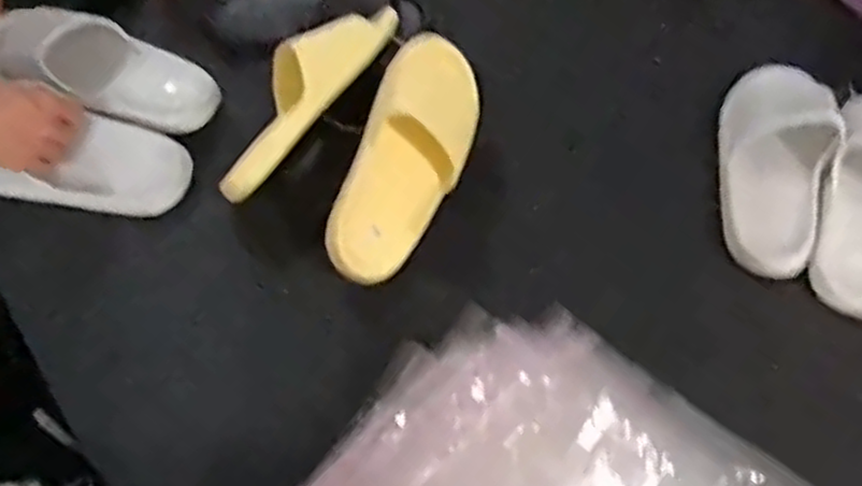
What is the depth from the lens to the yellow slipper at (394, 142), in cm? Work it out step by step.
Edges: (452, 43), (359, 283)
Actual size across the line of sight ≈ 25.7 cm
Apparent size = √((452 - 359)² + (283 - 43)²) = 257 px
Focal length ≈ 770 px
Distance from the camera = focal length × actual size / apparent size = 770 × 25.7 / 257 = 77.0 cm
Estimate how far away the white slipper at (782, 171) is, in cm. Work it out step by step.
Edges: (798, 68), (742, 267)
Actual size across the line of sight ≈ 21.2 cm
Apparent size = √((798 - 742)² + (267 - 68)²) = 207 px
Distance from the camera = focal length × actual size / apparent size = 770 × 21.2 / 207 = 78.9 cm
